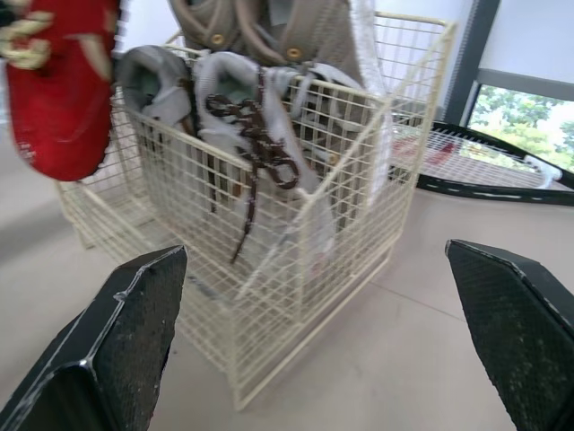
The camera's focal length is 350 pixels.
Pixel (84, 236) appears at a camera distance of 350 mm.
From where the picture was taken, the racket at pixel (484, 171) is about 509 mm away.
Of pixel (492, 196) and pixel (62, 193), the more remote from the camera is pixel (492, 196).
